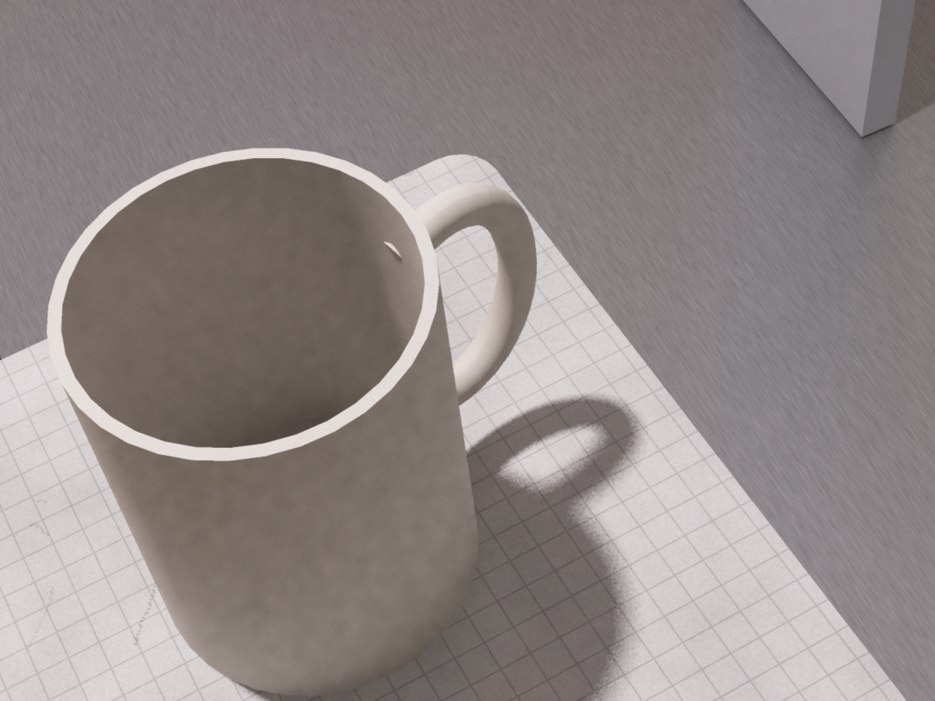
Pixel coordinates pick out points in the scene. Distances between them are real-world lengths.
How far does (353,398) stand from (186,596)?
0.272 feet

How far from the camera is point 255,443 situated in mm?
471

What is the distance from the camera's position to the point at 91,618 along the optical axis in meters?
0.448

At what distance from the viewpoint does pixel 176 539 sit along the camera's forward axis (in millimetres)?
377

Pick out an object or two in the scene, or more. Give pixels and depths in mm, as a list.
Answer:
- mug (271,351): 448 mm

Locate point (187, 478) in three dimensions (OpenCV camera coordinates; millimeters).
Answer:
(-56, 26, 351)

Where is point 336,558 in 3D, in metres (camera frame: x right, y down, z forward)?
(-0.029, 0.045, 0.381)

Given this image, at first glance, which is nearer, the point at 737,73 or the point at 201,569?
the point at 201,569

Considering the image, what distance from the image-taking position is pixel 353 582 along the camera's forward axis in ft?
1.285

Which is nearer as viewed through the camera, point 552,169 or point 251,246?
point 251,246

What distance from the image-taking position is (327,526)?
37.0cm

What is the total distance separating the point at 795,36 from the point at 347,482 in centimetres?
153.2

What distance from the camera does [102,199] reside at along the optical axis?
5.902ft

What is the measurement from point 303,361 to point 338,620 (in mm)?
80

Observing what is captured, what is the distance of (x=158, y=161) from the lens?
1824 mm

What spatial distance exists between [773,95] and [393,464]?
150.5 centimetres

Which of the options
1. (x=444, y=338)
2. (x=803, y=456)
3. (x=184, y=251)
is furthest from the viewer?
(x=803, y=456)

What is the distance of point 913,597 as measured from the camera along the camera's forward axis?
1459 millimetres
